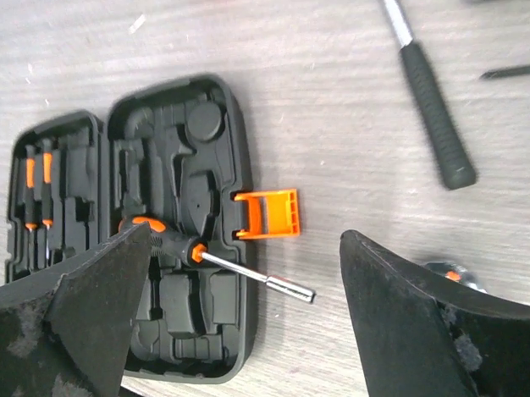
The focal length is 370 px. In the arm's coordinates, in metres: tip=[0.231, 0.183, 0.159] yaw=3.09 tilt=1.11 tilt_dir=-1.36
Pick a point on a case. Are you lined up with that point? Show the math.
Case: pixel (157, 164)
Spot straight below the gripper: (337, 245)
Gap right in the image: about -0.162 m
Gap up in the image: about 0.077 m
Image right, in the arm's axes = (cos(yaw), sin(yaw)) = (cos(3.09), sin(3.09)) = (-0.999, 0.052)
Image up, in the arm's axes = (-sin(yaw), cos(yaw)) = (-0.052, -0.999)
Move = gap right * image right + gap up * image up = -0.162 * (-0.999, 0.052) + 0.077 * (-0.052, -0.999) = (0.158, -0.085) m
New position = tip + move = (0.231, 0.183) + (0.158, -0.085) = (0.389, 0.098) m
Distance to move = sqrt(0.158^2 + (-0.085)^2) = 0.179 m
Lined up (within 0.02 m)? 0.179 >= 0.02, so no
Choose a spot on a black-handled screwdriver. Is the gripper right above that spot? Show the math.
Black-handled screwdriver: pixel (456, 170)
Spot straight below the gripper: (337, 245)
Gap right in the image: about 0.084 m
Gap up in the image: about 0.045 m
Image right, in the arm's axes = (cos(yaw), sin(yaw)) = (cos(3.09), sin(3.09)) = (-0.999, 0.052)
Image up, in the arm's axes = (-sin(yaw), cos(yaw)) = (-0.052, -0.999)
Move = gap right * image right + gap up * image up = 0.084 * (-0.999, 0.052) + 0.045 * (-0.052, -0.999) = (-0.086, -0.041) m
New position = tip + move = (0.231, 0.183) + (-0.086, -0.041) = (0.145, 0.142) m
Distance to move = sqrt((-0.086)^2 + (-0.041)^2) = 0.095 m
Lined up (within 0.02 m)? 0.095 >= 0.02, so no
